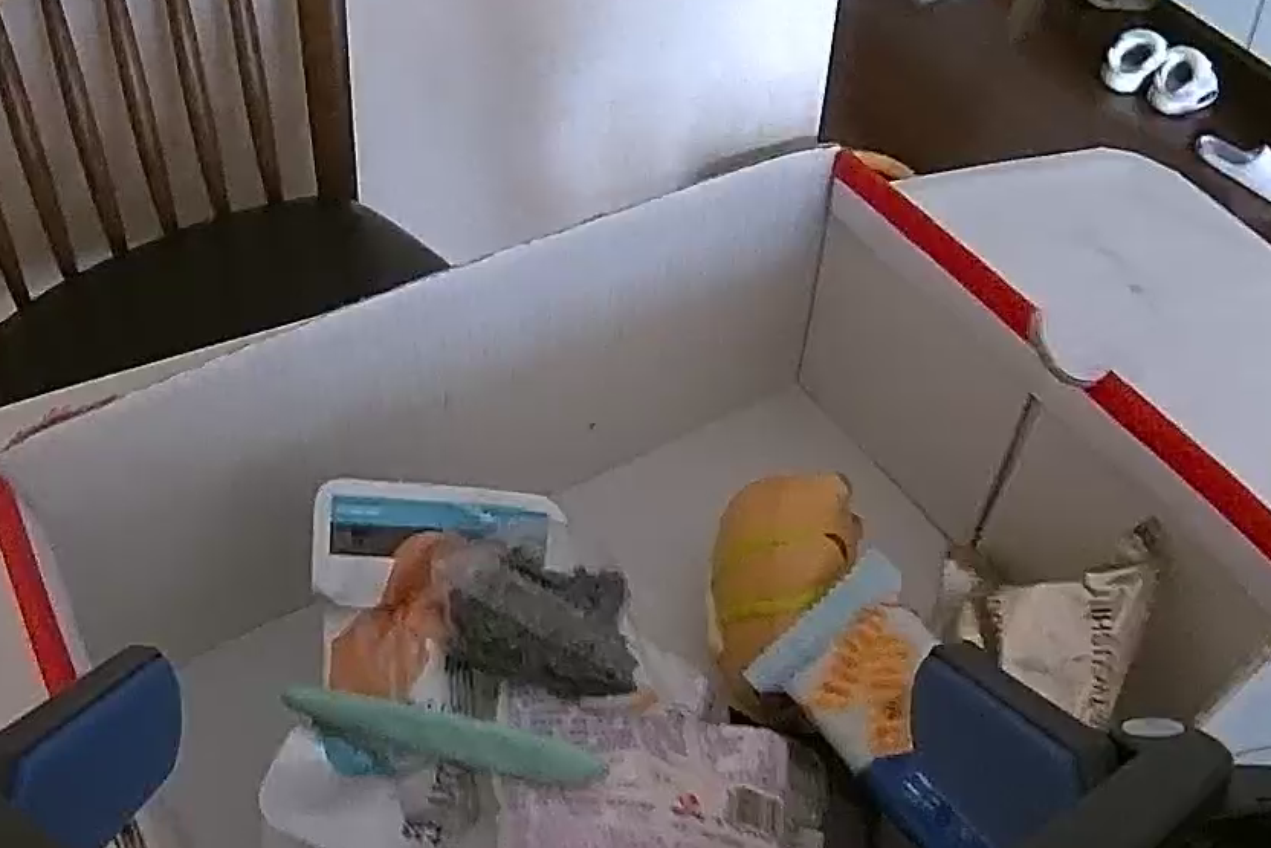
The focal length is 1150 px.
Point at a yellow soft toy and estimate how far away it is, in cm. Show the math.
Position in the image: (792, 535)
Edge pixels: (728, 689), (812, 475)
Apparent size = √((812 - 728)² + (689 - 475)²) = 230 px
True size ≈ 6.9 cm
Depth = focal length · true size / apparent size = 1150 · 6.9 / 230 = 34.5 cm
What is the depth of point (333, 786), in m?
0.265
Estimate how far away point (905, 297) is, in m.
0.357
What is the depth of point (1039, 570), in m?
0.342
